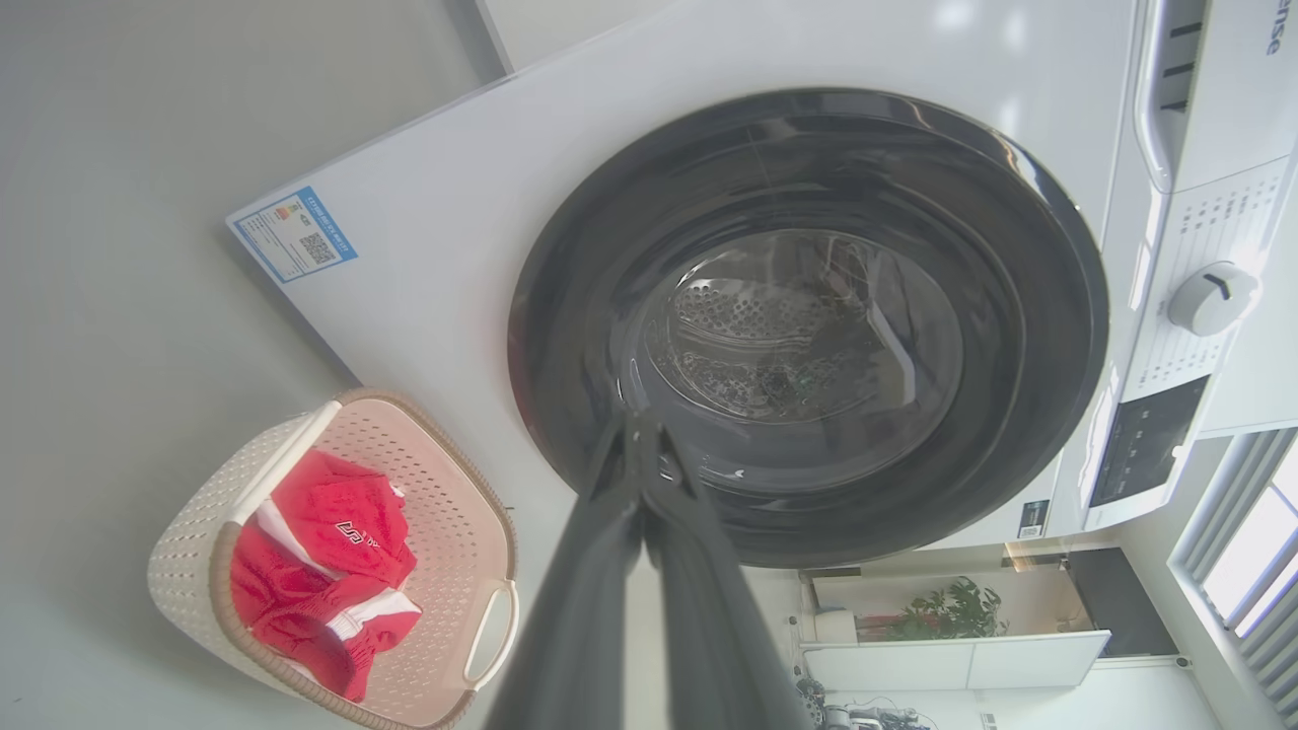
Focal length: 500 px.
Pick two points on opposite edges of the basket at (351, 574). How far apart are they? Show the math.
Physical size ≈ 24.6 cm
Edge pixels: (265, 682), (454, 447)
Apparent size = √((454 − 265)² + (682 − 447)²) = 302 px
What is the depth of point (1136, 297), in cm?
36.4
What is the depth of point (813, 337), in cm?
45.6
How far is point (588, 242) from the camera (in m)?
0.373
